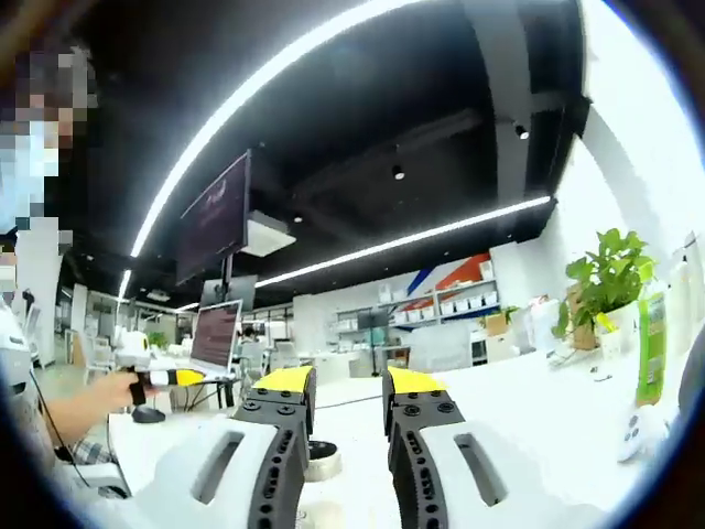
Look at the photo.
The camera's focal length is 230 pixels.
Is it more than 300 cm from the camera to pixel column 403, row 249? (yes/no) Yes.
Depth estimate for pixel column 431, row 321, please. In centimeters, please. Pixel column 431, row 321 sits about 497.1 cm away.
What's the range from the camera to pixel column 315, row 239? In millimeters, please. 4103 mm, roughly.
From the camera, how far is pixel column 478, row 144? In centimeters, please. The camera is 228.5 cm from pixel column 478, row 144.
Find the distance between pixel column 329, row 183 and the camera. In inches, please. 113.3 in or so.
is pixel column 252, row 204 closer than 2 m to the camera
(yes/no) No.
